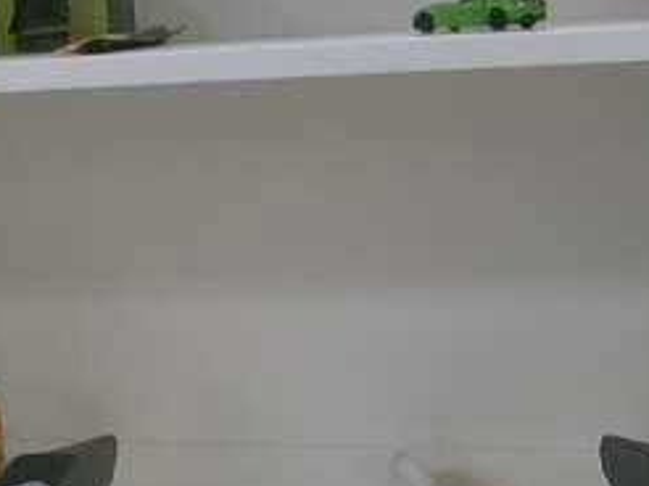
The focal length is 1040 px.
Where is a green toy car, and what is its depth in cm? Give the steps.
Position in the image: (484, 9)
Edge pixels: (414, 14), (546, 6)
Size in pixels = sqrt((546 - 414)**2 + (14 - 6)**2) = 132 px
Real size ~ 7.9 cm
Depth = focal length * real size / size in pixels = 1040 * 7.9 / 132 = 62.2 cm
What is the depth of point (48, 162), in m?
0.87
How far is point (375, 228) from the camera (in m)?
0.83
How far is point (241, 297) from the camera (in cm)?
86.6
